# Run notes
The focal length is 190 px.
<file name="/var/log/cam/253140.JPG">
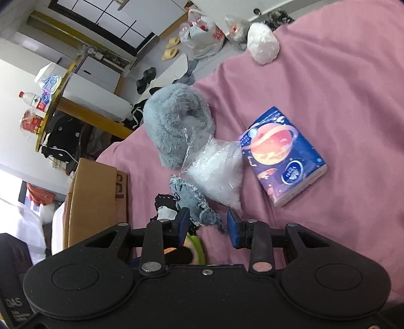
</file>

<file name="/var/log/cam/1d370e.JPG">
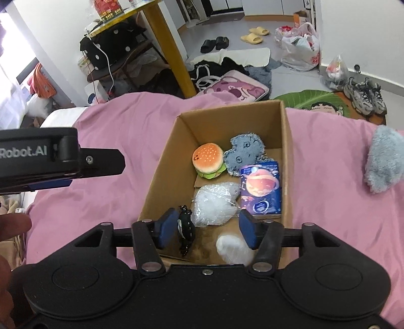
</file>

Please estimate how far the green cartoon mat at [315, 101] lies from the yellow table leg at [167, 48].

Around 832 mm.

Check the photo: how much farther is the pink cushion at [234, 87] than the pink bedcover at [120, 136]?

Around 531 mm.

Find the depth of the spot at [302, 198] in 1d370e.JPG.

Around 246 mm.

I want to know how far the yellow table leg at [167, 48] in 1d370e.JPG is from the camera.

Around 767 mm.

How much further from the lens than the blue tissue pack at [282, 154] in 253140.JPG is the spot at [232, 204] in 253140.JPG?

Around 30 mm.

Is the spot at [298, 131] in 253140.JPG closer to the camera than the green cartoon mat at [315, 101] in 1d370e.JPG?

Yes.

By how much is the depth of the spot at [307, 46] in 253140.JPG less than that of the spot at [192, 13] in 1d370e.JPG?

1994 mm.

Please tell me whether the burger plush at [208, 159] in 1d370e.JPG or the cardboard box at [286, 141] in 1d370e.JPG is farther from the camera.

The burger plush.

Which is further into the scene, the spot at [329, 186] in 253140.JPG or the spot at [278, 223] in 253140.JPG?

The spot at [278, 223] in 253140.JPG.

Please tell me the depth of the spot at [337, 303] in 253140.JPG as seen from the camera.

Around 33 mm.

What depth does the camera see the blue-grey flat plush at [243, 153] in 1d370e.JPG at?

Around 269 mm.

